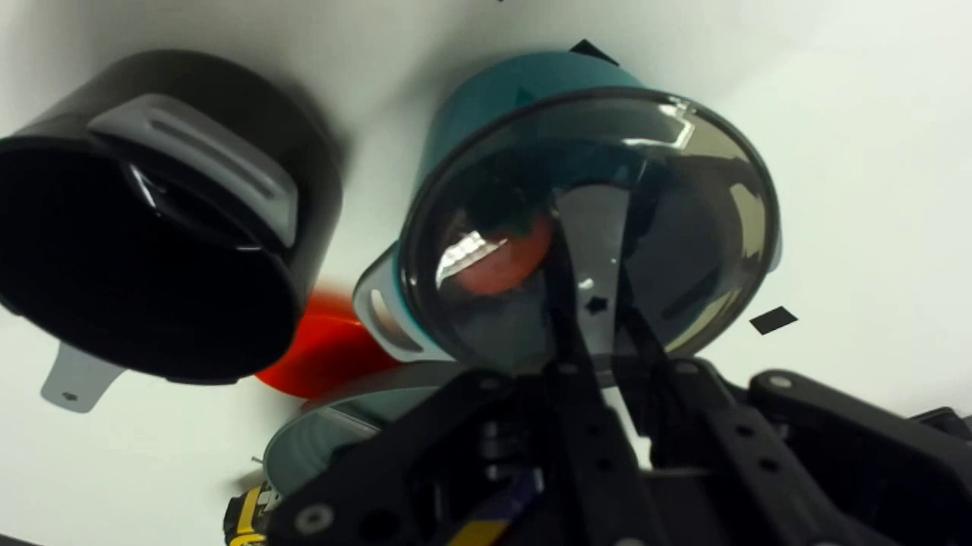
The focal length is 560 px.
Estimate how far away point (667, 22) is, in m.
0.21
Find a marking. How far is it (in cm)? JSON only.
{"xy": [771, 321], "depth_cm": 32.9}
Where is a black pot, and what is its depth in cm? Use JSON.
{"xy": [149, 266], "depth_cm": 25.1}
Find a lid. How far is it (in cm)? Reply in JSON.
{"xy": [595, 207], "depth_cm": 15.1}
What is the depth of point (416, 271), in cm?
16.8
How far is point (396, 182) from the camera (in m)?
0.27
